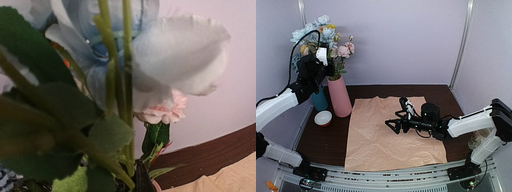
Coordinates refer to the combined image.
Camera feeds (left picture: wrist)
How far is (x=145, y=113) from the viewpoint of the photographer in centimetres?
13.3

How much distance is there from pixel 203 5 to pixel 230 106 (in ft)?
1.465

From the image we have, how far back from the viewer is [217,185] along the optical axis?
1.106 ft

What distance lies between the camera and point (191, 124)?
52.4 cm

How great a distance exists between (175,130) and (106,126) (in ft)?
1.689

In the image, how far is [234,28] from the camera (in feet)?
1.234

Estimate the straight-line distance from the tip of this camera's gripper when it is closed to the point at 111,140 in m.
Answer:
0.044

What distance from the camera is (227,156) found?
444mm

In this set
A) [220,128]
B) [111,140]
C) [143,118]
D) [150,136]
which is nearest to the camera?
[111,140]

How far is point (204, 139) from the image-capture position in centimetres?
55.9

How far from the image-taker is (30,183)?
12.5 centimetres

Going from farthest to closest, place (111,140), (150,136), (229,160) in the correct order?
1. (229,160)
2. (150,136)
3. (111,140)

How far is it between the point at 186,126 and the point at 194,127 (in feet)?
0.132

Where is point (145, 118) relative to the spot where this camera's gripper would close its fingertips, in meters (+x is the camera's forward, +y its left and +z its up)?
(0.043, -0.013, 0.033)

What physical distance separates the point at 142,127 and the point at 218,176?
36.2cm

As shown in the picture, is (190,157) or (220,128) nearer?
(190,157)

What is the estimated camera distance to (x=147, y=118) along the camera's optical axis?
13.6cm

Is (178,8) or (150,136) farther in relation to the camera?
(178,8)

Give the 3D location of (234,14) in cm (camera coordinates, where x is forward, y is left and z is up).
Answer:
(35.4, -41.3, 34.2)

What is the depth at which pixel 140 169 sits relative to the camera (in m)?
0.079

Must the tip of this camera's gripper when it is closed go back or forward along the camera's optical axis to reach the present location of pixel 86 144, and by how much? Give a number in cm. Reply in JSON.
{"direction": "back", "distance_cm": 3.6}

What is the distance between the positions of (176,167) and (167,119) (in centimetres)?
45.4

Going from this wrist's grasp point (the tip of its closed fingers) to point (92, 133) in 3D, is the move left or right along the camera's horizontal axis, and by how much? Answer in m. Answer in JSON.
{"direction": "left", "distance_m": 0.020}

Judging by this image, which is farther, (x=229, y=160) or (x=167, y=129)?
(x=229, y=160)

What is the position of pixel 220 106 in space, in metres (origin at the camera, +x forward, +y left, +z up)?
(0.500, -0.391, -0.028)

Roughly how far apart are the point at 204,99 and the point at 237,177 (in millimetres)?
340

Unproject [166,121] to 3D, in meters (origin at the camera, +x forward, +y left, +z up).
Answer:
(0.135, -0.036, -0.022)
